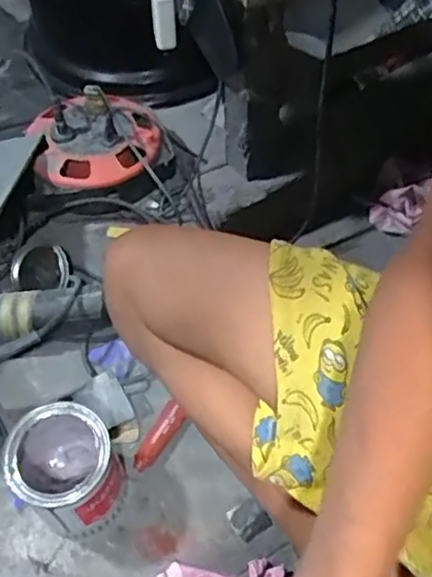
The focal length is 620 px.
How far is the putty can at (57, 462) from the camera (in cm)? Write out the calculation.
Endpoints: (65, 401), (65, 537)
Real size ~ 14.5 cm
Size in the image = 537 - 401 = 136 px
Distance from the camera = focal length * real size / size in the image = 620 * 14.5 / 136 = 66.1 cm
